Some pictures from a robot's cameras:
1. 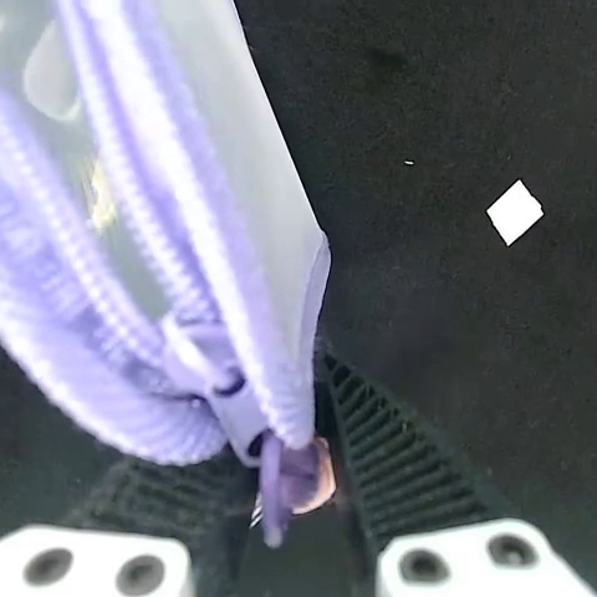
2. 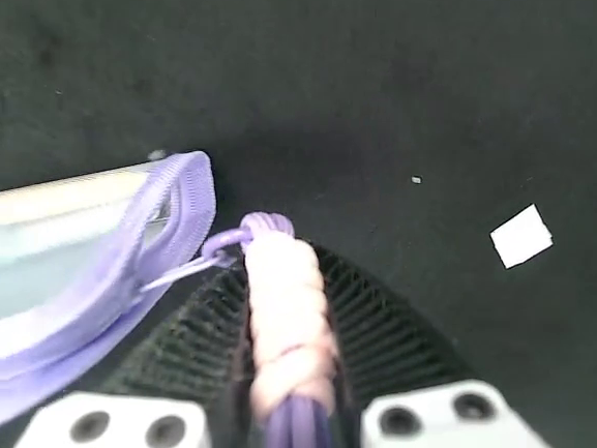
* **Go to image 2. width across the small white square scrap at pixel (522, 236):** 2.6 cm
